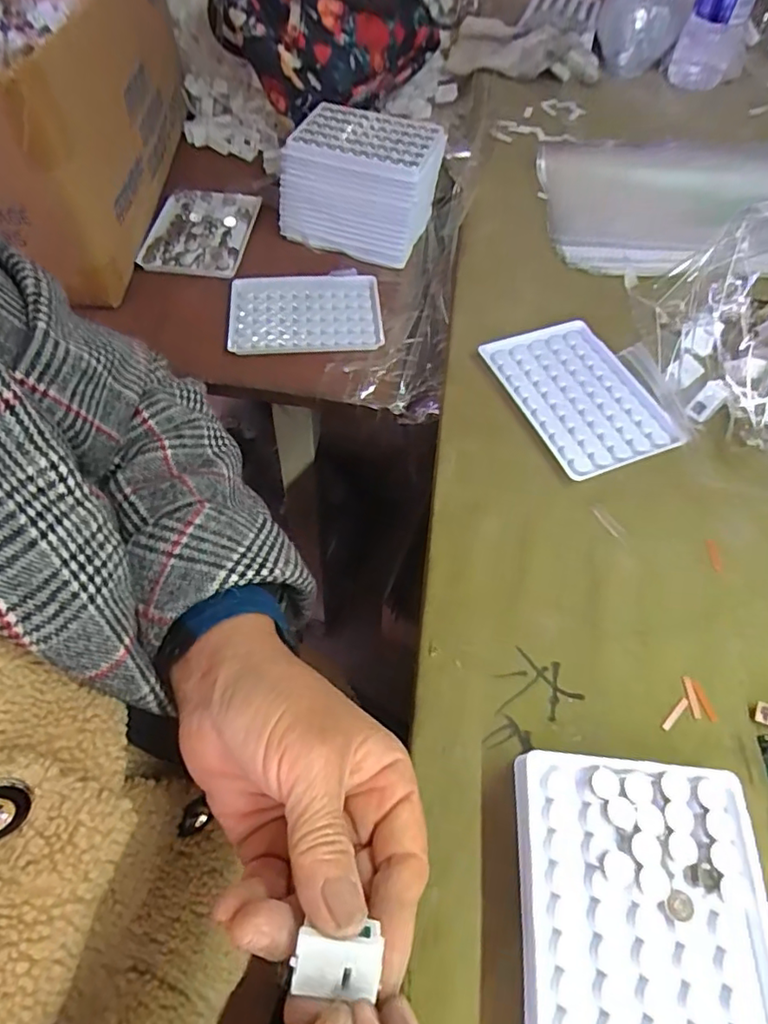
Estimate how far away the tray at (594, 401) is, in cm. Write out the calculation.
Endpoints: (478, 349), (685, 441)
True size: about 16.0 cm
Apparent size = sqrt((685 - 478)^2 + (441 - 349)^2) = 227 px
Focal length: about 570 px
Distance = focal length * true size / apparent size = 570 * 16.0 / 227 = 40.2 cm
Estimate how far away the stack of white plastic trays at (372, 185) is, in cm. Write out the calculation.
Endpoints: (281, 168), (433, 200)
True size: about 14.8 cm
Apparent size = sqrt((433 - 281)^2 + (200 - 168)^2) = 155 px
Distance = focal length * true size / apparent size = 570 * 14.8 / 155 = 54.4 cm
